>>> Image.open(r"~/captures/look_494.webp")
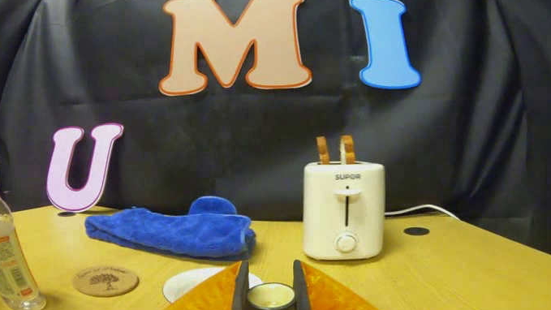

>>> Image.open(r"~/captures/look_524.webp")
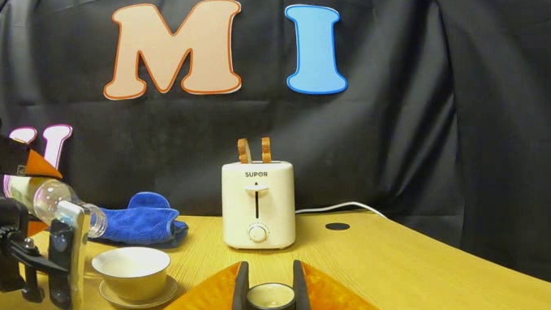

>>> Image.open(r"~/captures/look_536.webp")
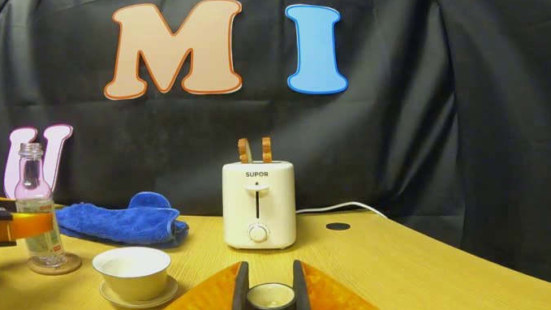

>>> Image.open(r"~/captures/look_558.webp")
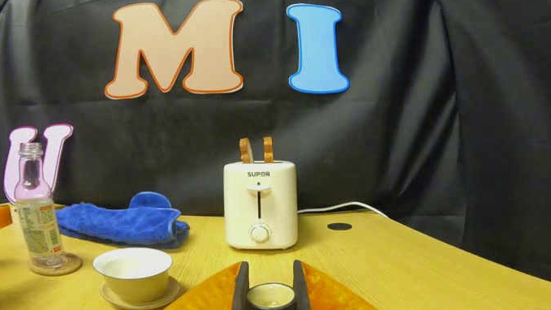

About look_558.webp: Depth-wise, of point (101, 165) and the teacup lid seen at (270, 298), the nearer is the teacup lid seen at (270, 298).
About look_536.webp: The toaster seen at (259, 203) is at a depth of 42.5 cm.
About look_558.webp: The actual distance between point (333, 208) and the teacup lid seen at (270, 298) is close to 61.7 cm.
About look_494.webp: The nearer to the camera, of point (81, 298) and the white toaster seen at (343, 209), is point (81, 298).
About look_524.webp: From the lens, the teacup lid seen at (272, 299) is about 11.5 cm away.
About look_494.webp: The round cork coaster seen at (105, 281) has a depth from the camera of 25.3 cm.
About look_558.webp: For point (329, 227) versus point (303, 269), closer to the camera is point (303, 269).
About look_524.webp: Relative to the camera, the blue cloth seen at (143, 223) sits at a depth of 43.5 cm.
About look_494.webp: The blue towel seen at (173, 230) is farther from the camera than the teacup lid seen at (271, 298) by 31.7 cm.
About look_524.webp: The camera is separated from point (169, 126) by 65.1 cm.
